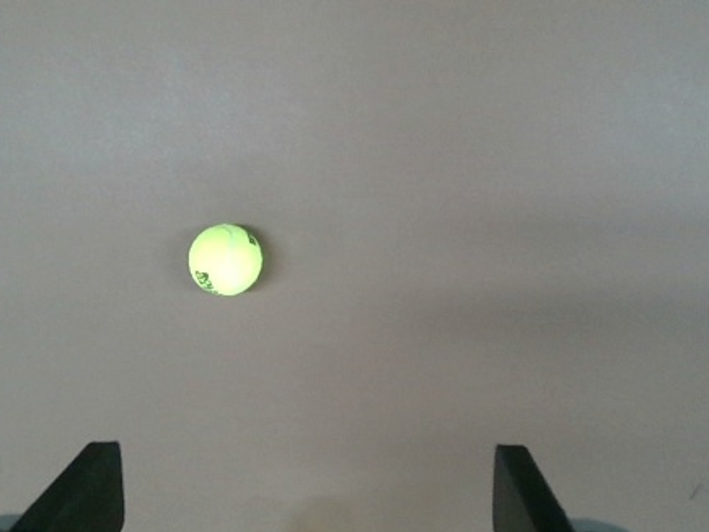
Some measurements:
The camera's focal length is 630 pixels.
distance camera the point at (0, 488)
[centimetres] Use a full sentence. In this image, the depth of the point at (0, 488) is roughly 67.7 centimetres.
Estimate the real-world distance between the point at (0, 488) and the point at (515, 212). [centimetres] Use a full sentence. Between the point at (0, 488) and the point at (515, 212), the distance is 61.5 centimetres.
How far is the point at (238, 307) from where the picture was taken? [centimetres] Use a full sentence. The point at (238, 307) has a depth from the camera of 64.3 centimetres.
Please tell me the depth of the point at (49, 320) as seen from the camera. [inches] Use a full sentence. The point at (49, 320) sits 25.4 inches from the camera.
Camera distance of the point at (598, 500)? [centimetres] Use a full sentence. In camera coordinates, the point at (598, 500) has a depth of 67.6 centimetres.
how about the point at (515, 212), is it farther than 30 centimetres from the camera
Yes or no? Yes.
